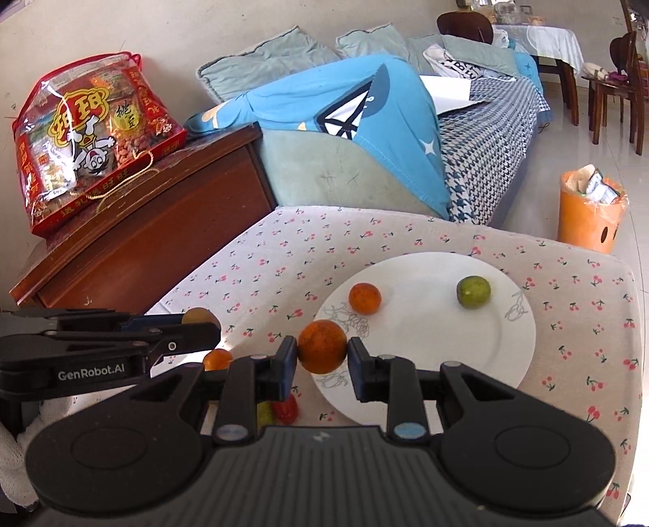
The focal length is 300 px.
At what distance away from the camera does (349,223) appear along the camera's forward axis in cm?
44.8

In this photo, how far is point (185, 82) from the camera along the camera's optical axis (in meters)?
0.69

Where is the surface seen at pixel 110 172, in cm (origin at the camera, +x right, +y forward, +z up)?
(-42.9, 48.6, 20.6)

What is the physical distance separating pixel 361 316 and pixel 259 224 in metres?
0.31

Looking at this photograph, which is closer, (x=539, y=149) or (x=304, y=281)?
(x=304, y=281)

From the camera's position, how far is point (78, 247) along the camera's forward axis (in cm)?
31.9

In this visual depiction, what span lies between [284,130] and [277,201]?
160 mm

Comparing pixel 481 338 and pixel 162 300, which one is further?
pixel 162 300

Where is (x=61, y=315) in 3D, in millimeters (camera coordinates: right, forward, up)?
(-180, 151, -30)

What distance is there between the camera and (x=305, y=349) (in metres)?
0.14

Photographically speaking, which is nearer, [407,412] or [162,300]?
[407,412]

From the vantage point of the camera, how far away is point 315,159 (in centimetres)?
45.0

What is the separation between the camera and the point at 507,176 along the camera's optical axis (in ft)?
2.31

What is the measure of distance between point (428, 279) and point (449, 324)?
0.06 metres

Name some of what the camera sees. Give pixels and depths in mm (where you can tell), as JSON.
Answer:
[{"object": "dark wooden cabinet", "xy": [154, 227], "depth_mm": 410}, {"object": "red snack bag", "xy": [89, 137], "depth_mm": 420}, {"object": "white plate", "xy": [426, 324], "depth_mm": 261}, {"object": "orange waste bin", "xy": [590, 210]}, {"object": "blue garment", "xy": [336, 108], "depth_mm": 361}, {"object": "green lime", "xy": [473, 290], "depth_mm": 242}]

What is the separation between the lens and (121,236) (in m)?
0.37

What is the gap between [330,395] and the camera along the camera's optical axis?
8.78 inches

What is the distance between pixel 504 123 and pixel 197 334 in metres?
0.93
